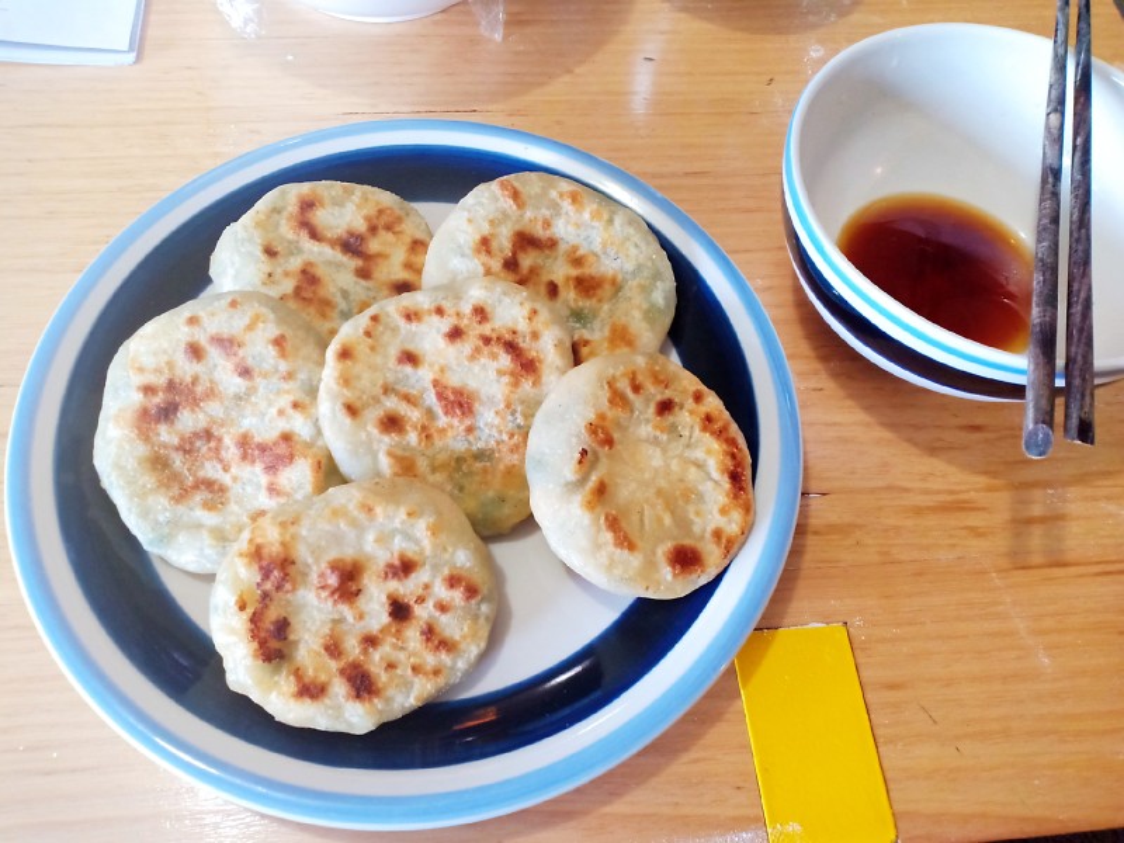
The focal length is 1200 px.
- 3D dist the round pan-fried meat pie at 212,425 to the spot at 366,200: 10.1cm
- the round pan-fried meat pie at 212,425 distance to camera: 38.0cm
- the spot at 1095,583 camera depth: 40.5cm
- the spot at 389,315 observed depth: 38.7cm
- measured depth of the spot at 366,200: 42.5cm
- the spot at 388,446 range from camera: 37.6cm
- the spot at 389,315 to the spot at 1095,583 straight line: 25.4cm
